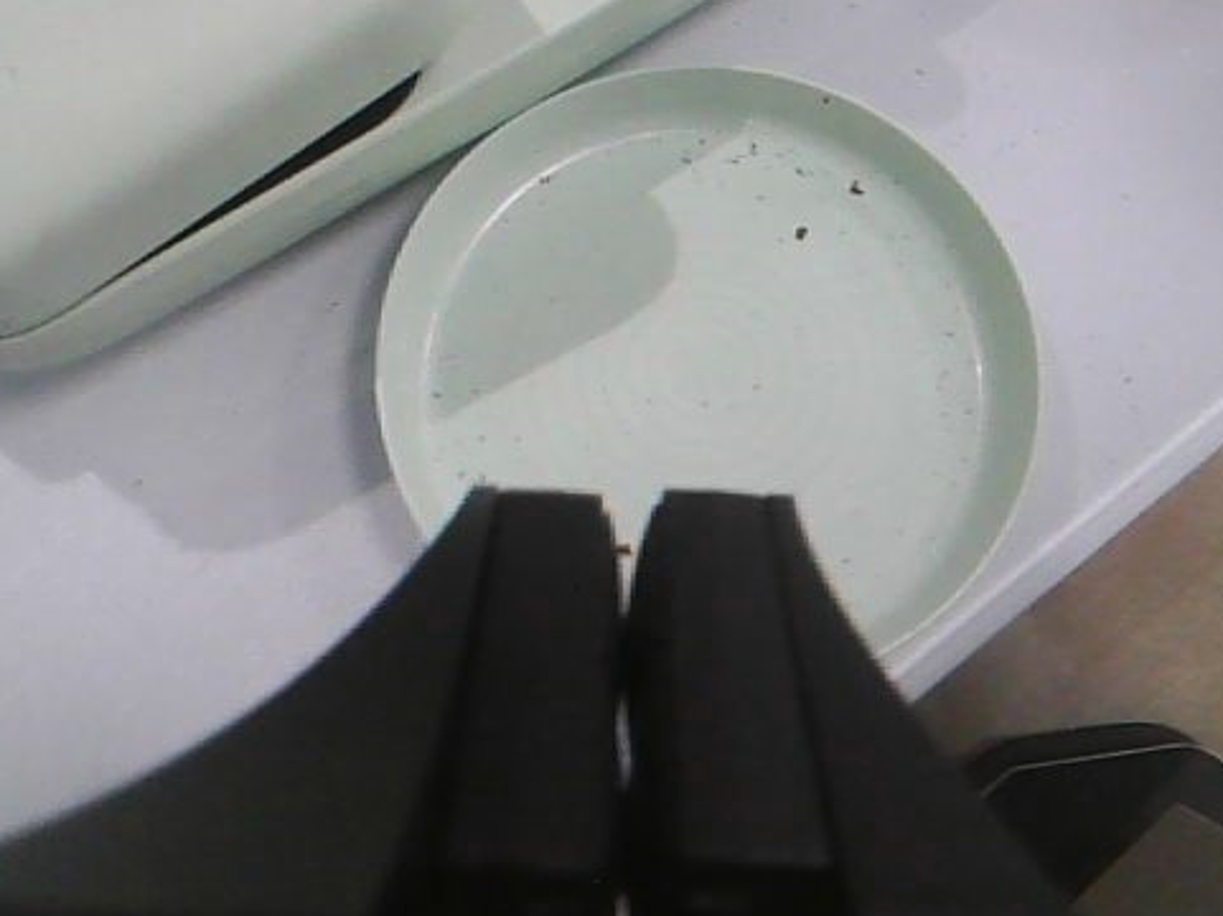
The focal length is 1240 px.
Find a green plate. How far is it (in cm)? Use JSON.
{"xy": [695, 278], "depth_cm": 37.2}
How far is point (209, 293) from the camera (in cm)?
37.5
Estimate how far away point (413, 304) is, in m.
0.357
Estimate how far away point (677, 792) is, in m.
0.074
